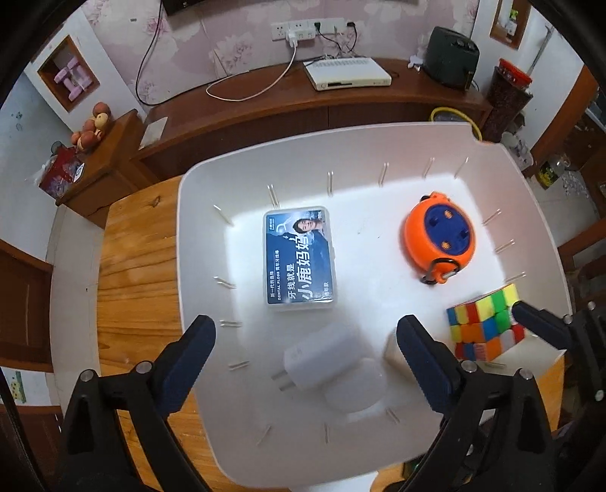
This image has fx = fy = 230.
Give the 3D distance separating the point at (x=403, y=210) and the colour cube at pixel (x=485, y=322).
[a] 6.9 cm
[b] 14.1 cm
b

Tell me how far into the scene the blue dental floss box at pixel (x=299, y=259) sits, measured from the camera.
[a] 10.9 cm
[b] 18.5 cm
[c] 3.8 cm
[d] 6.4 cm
b

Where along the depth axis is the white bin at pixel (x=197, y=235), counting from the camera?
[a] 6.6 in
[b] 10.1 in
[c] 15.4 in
a

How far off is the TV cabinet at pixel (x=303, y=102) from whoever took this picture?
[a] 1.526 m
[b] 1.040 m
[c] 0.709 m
c

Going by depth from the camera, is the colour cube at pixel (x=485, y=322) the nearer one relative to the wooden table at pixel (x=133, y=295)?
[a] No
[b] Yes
b

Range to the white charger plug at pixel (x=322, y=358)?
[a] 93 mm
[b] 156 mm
b

